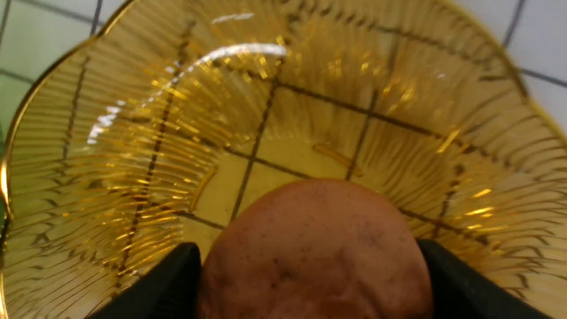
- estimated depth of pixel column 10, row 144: 0.163 m
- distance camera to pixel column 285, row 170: 0.195 m
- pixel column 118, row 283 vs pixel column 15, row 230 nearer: pixel column 15, row 230
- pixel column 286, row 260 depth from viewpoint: 0.081 m
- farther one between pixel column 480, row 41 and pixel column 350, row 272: pixel column 480, row 41
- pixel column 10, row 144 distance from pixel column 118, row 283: 0.084 m
